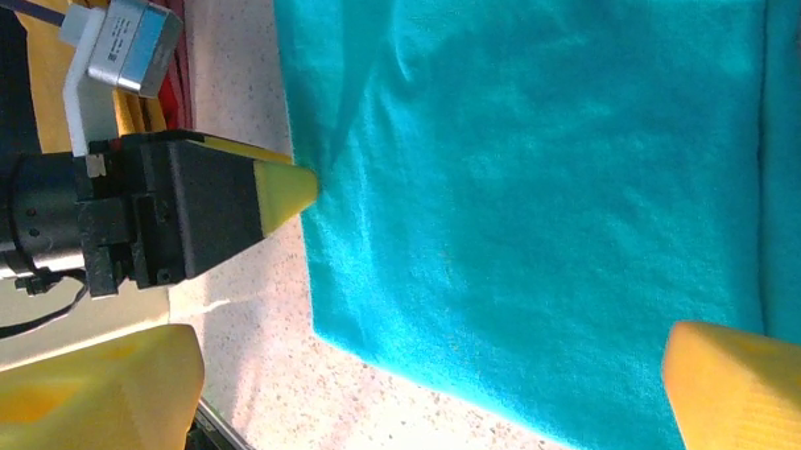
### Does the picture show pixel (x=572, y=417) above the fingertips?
No.

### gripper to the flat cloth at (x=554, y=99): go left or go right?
Looks like right.

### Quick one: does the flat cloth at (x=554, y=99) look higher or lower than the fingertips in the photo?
In the photo, the flat cloth at (x=554, y=99) appears higher than the fingertips.

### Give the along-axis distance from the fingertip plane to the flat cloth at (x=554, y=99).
79 mm from the fingertips.

